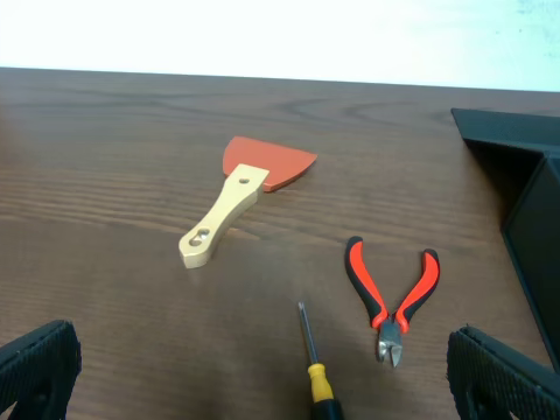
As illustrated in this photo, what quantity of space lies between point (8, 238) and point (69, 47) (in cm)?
41.4

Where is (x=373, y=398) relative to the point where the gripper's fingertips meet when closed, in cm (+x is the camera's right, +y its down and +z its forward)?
(6.1, 7.9, 13.4)

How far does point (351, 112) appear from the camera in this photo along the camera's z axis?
509mm

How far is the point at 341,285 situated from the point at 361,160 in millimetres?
178

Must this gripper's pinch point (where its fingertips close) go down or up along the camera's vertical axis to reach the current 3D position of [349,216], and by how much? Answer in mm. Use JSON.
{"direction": "up", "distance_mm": 28}

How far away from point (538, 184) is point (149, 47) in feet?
1.806

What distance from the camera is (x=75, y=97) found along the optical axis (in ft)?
1.763

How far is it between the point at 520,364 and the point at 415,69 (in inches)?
22.58

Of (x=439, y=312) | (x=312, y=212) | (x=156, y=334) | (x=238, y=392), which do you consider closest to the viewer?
(x=238, y=392)

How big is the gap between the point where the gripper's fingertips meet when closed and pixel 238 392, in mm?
156

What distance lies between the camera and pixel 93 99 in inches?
20.92

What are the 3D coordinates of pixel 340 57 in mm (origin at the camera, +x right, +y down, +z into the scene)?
(89, -228, 571)

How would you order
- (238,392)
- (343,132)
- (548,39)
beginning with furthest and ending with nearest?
(548,39) → (343,132) → (238,392)

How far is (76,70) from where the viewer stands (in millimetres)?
613

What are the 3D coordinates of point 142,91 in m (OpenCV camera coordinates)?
(-0.204, -0.176, 0.554)

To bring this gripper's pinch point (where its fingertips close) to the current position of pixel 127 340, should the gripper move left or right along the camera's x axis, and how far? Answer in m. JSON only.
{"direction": "left", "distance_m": 0.099}

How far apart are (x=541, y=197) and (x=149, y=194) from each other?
0.335 metres

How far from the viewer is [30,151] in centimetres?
42.7

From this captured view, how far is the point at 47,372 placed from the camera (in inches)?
3.16

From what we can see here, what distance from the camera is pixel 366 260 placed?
313mm

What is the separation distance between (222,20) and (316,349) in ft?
1.602

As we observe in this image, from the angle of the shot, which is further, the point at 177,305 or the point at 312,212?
the point at 312,212

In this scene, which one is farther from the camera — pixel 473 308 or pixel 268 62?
pixel 268 62

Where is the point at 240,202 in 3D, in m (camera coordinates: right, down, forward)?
(-0.036, -0.007, 0.345)

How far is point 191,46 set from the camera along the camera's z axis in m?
0.579

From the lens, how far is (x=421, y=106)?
20.77 inches
